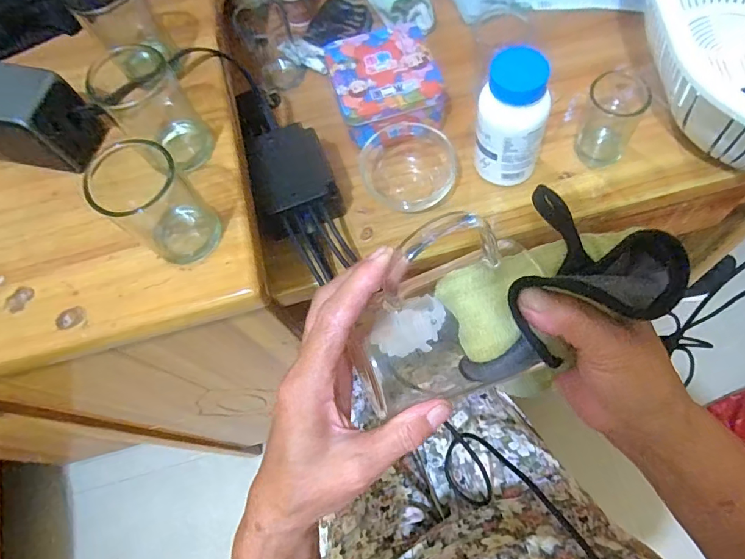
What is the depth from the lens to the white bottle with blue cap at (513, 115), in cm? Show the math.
Opposite edges: (529, 46), (494, 185)
Real size across the view ≈ 12.5 cm
Size in the image = √((529 - 494)² + (185 - 46)²) = 143 px
Focal length ≈ 460 px
Distance from the camera = focal length × real size / size in the image = 460 × 12.5 / 143 = 40.2 cm
